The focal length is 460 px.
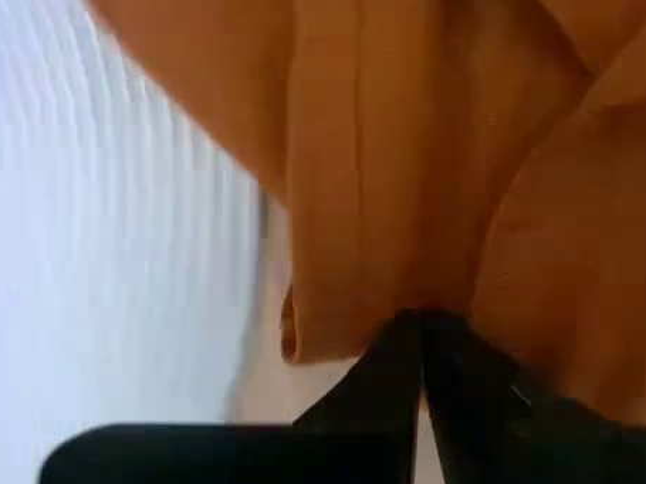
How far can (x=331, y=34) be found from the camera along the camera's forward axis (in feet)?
0.316

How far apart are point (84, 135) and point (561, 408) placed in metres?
0.126

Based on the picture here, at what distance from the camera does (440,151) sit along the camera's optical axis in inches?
3.95

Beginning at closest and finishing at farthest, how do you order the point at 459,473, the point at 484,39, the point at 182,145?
1. the point at 459,473
2. the point at 484,39
3. the point at 182,145

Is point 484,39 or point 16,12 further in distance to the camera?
point 16,12

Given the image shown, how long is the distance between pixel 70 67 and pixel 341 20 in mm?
73

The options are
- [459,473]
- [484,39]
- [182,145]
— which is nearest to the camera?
[459,473]

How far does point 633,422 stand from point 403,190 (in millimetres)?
74

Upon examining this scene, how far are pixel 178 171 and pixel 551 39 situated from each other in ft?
0.302

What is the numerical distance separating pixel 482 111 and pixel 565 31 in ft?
0.072

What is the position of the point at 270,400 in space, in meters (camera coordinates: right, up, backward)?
(-0.014, -0.043, -0.128)

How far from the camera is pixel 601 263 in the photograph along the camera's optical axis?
0.312 ft

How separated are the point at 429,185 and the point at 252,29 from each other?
52 millimetres

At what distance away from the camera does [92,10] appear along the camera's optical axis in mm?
119

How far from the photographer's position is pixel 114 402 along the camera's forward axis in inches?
5.57

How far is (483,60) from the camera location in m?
0.095

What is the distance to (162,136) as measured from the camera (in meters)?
0.121

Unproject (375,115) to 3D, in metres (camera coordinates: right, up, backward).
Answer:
(0.011, 0.027, -0.098)

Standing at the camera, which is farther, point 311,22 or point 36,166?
point 36,166

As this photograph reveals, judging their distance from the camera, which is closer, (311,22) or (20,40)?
(311,22)

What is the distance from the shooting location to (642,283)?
93mm

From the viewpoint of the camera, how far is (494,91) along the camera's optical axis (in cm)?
9.6

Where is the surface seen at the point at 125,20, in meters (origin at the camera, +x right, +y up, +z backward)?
(-0.045, 0.051, -0.112)
